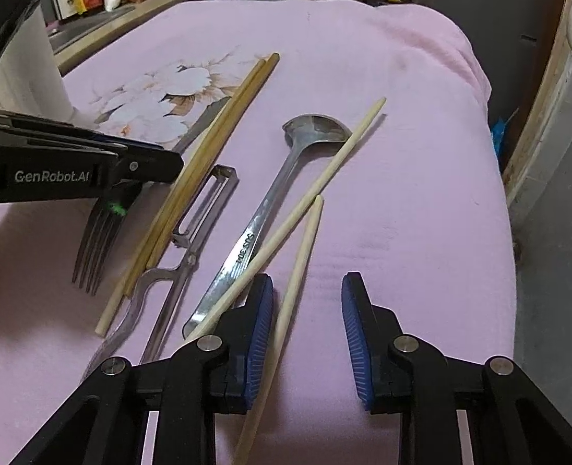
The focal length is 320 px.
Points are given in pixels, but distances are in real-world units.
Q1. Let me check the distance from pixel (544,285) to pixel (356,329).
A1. ~0.974m

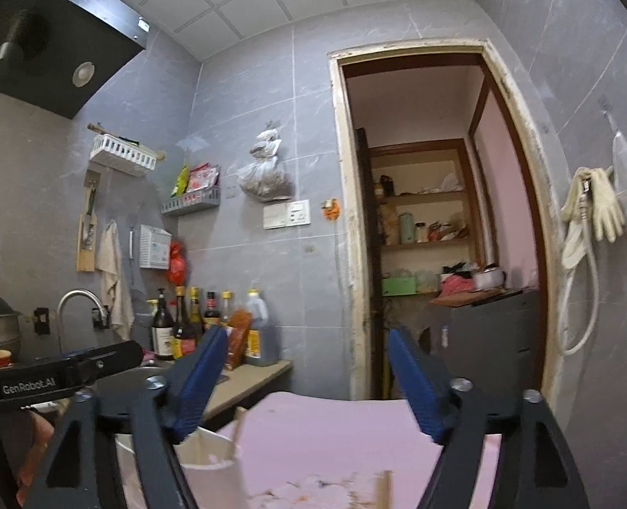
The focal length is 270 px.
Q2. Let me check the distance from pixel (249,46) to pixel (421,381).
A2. ~1.597m

